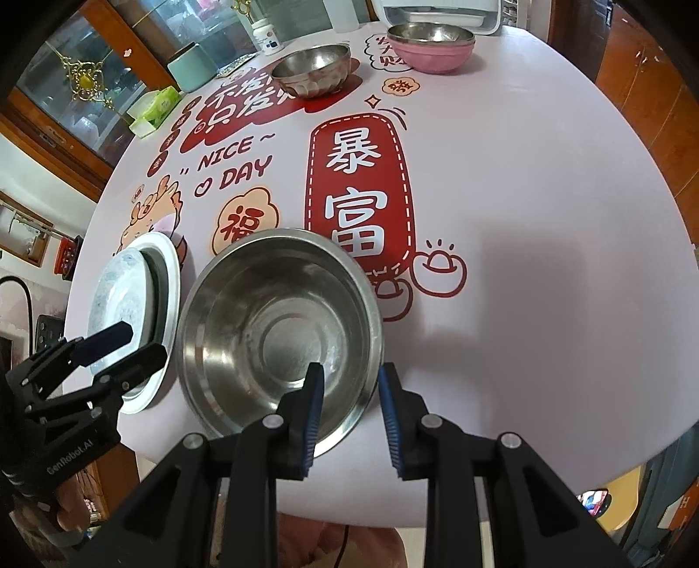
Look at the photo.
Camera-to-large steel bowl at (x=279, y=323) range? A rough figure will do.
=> about 21 cm
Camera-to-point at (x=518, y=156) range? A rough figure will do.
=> about 20 cm
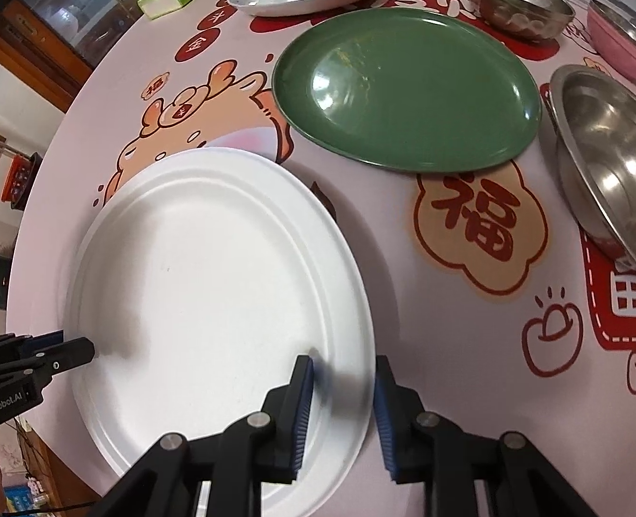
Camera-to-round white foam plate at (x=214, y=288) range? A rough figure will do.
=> about 15 cm
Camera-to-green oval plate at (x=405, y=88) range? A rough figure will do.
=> about 16 cm
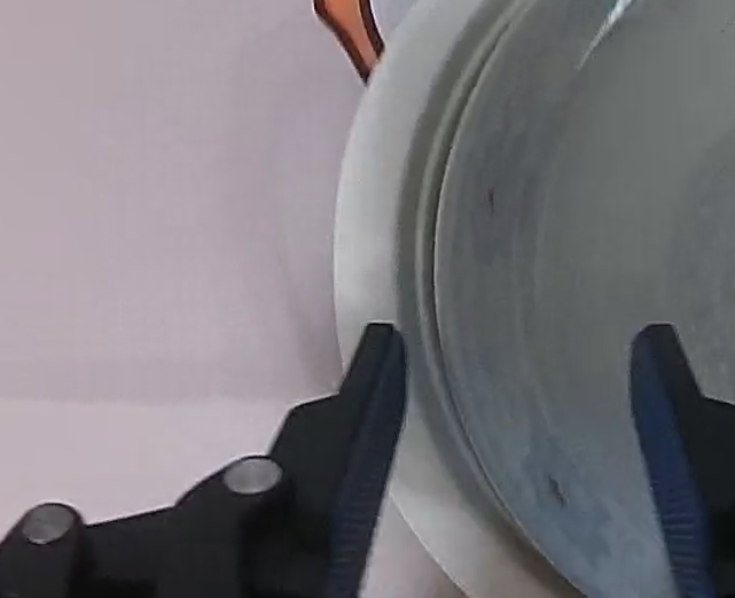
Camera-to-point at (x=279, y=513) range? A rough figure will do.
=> about 8 cm
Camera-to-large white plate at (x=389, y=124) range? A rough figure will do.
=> about 16 cm
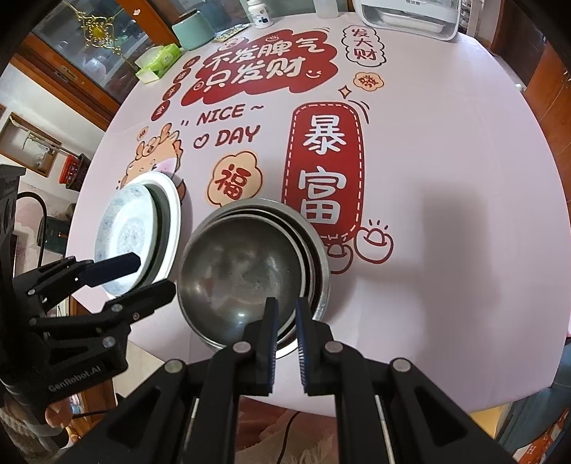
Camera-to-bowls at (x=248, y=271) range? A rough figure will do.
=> about 16 cm
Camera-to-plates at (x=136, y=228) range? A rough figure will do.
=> about 30 cm
